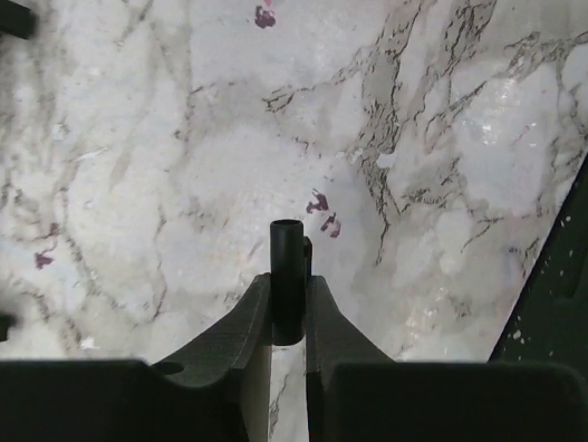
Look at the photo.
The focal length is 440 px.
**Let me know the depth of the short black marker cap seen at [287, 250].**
Close to 5.5 in.

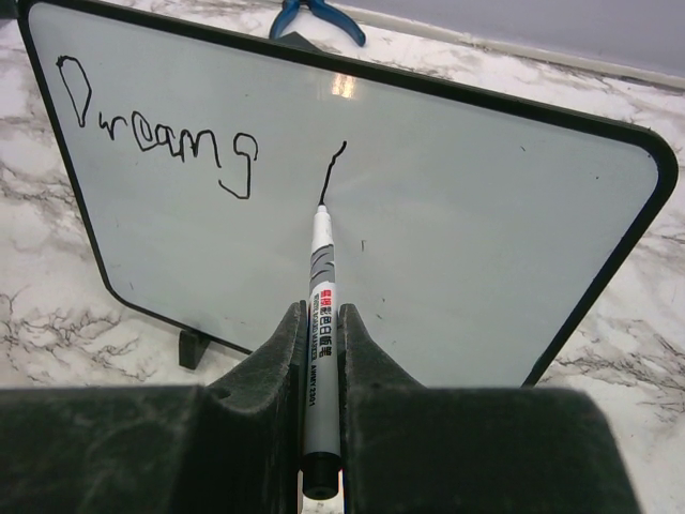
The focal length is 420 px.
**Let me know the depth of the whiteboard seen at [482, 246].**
Close to 7.8 in.

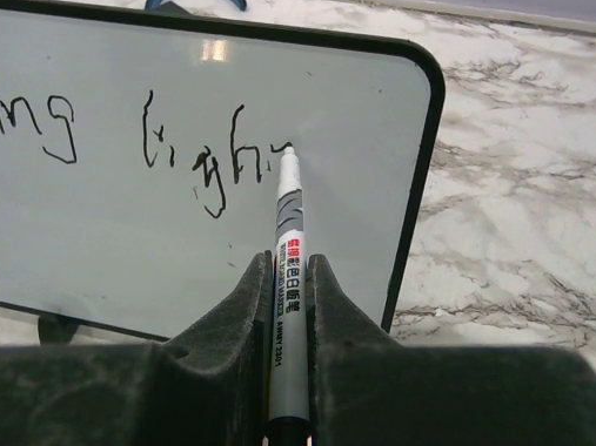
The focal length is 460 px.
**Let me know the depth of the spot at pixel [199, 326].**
Close to 3.6 in.

